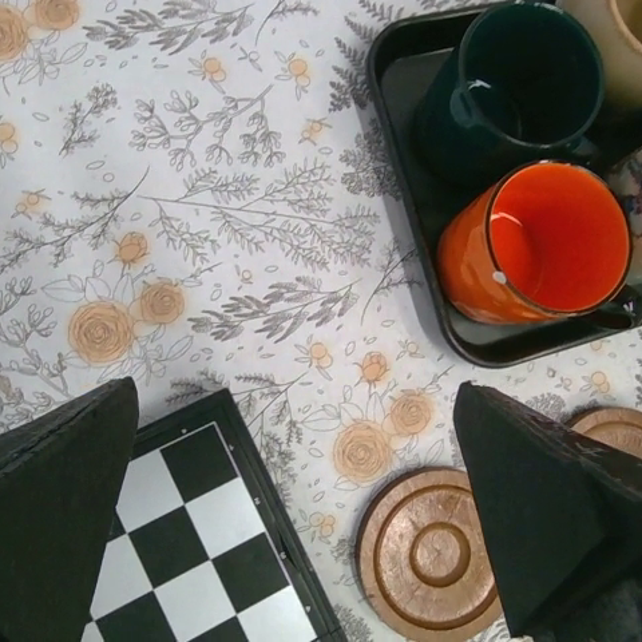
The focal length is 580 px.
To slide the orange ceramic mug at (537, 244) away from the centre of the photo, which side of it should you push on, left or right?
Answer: left
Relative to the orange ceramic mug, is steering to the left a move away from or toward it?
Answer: away from
